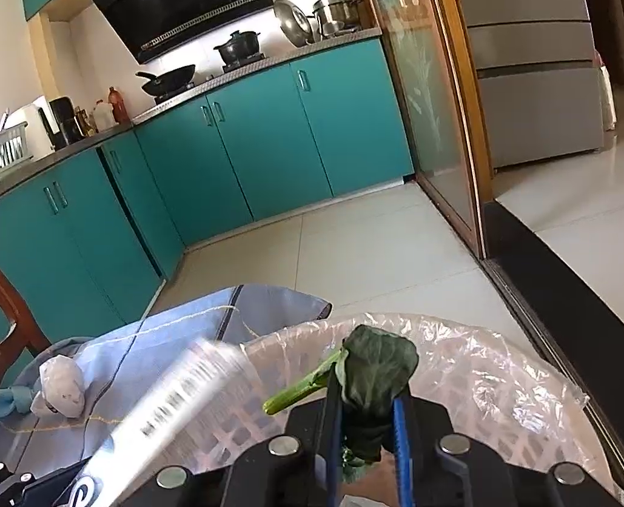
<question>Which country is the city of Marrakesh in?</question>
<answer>Morocco</answer>
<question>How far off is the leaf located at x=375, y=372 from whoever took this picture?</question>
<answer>roughly 4.0 inches</answer>
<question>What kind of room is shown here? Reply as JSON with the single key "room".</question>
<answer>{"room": "kitchen"}</answer>
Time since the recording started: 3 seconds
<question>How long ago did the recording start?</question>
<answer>The recording started 3 seconds ago.</answer>
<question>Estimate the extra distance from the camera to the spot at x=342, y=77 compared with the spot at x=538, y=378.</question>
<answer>roughly 55.6 inches</answer>
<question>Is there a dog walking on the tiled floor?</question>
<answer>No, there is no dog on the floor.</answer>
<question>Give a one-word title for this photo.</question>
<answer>Disposal</answer>
